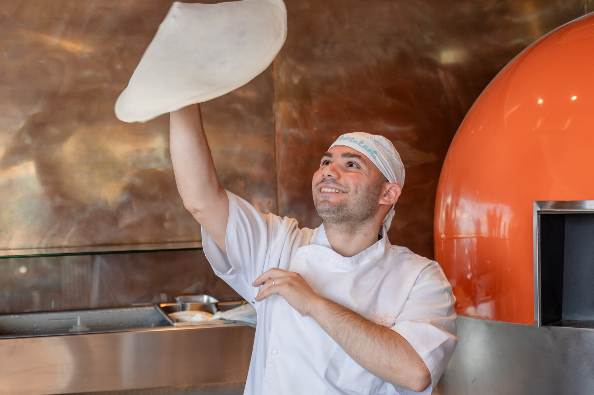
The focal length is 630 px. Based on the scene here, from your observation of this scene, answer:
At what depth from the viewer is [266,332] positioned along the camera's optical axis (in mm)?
1610

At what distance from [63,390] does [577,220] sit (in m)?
1.86

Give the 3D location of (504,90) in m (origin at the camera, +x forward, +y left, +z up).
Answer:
(2.11, -0.69, 0.36)

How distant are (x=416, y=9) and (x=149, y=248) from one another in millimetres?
1757

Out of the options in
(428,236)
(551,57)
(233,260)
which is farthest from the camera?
(428,236)

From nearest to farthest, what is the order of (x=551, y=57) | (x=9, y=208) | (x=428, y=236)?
1. (x=551, y=57)
2. (x=9, y=208)
3. (x=428, y=236)

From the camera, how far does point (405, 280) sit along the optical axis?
1.60 metres

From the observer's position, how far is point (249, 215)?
5.28ft

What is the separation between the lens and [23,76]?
8.91 ft

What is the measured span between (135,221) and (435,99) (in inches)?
62.8

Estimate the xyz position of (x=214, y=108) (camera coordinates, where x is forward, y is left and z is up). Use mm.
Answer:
(2945, 389, 415)

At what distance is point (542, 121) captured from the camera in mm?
1925

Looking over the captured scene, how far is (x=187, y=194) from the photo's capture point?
58.5 inches

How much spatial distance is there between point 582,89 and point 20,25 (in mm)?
2249

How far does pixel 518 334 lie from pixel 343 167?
830 millimetres

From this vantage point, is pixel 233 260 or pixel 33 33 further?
pixel 33 33

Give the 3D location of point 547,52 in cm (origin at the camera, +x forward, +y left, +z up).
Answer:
(206, -81, 47)

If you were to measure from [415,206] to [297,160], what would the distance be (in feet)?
2.13

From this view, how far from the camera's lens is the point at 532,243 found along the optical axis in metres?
1.91

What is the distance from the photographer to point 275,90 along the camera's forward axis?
3024 millimetres

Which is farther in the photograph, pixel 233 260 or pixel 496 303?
pixel 496 303

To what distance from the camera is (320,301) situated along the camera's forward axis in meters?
1.44

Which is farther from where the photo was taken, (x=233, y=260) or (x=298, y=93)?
(x=298, y=93)
